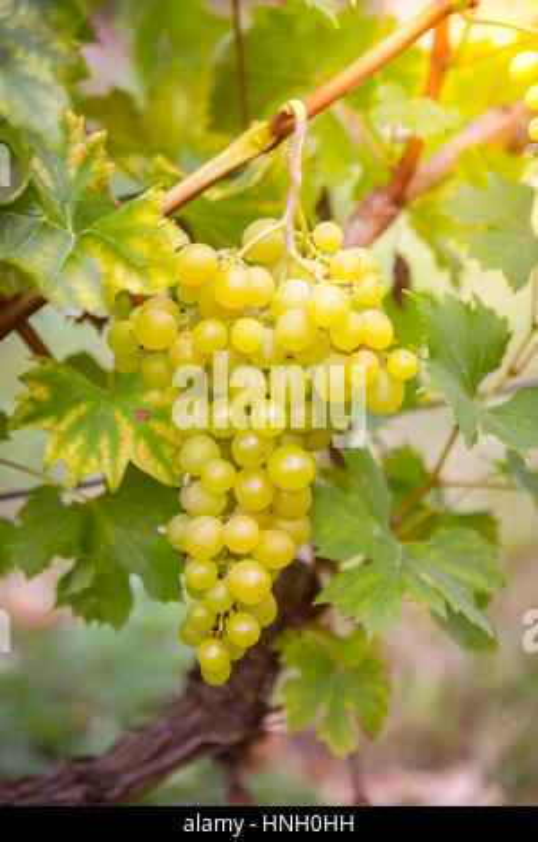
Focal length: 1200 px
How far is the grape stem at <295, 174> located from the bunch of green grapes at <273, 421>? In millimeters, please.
93 mm.

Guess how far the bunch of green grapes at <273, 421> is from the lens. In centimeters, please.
44.9 cm.

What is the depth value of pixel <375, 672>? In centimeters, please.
67.2 cm.

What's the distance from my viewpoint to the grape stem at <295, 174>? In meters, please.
0.445 m.

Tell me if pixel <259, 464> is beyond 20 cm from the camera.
Yes.

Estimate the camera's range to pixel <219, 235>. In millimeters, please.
565 mm.

